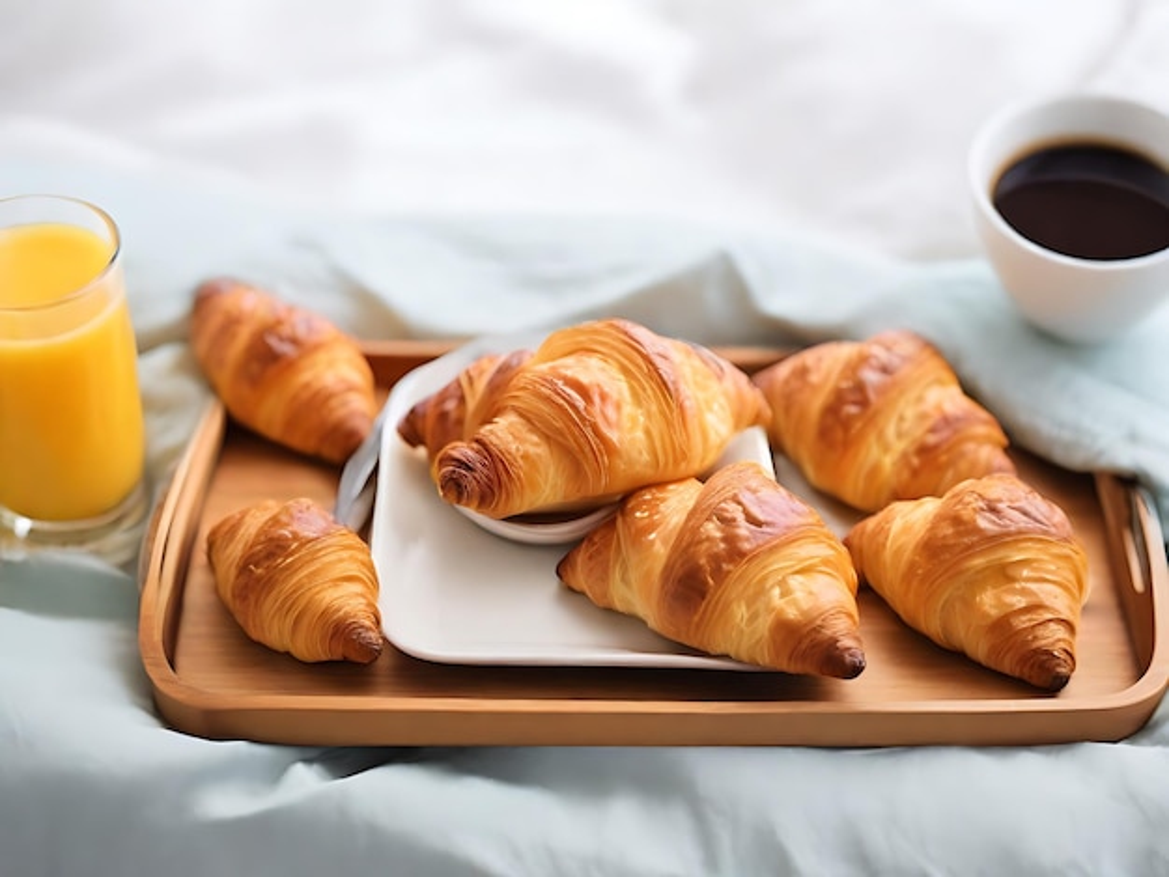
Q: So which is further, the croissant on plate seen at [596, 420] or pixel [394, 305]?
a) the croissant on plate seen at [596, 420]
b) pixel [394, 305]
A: b
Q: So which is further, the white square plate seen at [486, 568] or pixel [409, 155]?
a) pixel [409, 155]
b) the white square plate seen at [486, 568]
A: a
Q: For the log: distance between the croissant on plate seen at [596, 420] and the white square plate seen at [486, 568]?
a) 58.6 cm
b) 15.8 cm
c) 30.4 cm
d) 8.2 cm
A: d
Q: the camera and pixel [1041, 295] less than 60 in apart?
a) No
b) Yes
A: b
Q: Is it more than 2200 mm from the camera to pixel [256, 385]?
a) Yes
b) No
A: b
